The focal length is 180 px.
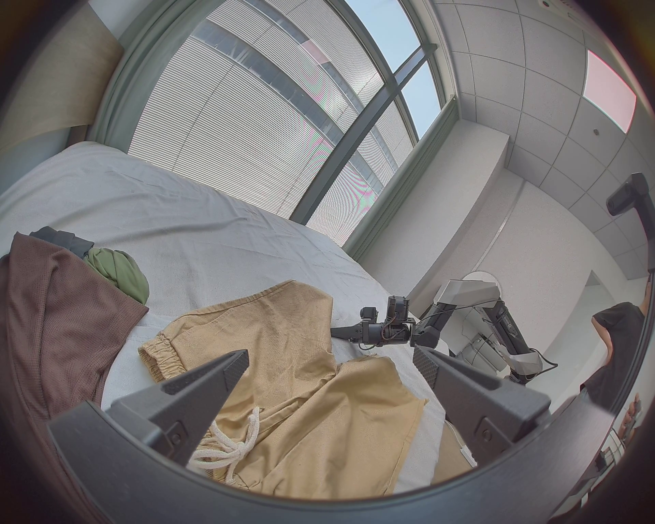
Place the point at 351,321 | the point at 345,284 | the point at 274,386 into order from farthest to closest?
1. the point at 345,284
2. the point at 351,321
3. the point at 274,386

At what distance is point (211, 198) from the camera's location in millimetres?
732

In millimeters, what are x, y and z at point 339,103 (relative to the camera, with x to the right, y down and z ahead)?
(108, -1320, 1141)

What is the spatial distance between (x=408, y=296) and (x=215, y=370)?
7.671 ft

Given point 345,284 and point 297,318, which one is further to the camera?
point 345,284

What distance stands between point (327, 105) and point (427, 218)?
1.68 m

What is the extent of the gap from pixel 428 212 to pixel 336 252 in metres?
1.45

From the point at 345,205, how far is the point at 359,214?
0.29 m

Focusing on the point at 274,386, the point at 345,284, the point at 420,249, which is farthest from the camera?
the point at 420,249

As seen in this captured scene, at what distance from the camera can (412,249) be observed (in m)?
2.06

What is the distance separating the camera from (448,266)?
2361mm

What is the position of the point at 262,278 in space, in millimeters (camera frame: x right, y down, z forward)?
(-176, 42, 470)

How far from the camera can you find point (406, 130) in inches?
64.64

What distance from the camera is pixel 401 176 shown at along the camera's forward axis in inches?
72.45

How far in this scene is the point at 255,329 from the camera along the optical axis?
308 mm

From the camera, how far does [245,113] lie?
0.83 metres

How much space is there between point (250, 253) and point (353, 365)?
439 mm

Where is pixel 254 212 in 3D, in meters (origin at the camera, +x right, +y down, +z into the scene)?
(-0.427, -0.300, 0.974)

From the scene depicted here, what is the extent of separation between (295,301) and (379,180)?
1.91m

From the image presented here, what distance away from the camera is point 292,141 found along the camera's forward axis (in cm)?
115.2

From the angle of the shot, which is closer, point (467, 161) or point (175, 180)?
point (175, 180)

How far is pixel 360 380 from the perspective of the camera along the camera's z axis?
31.1cm
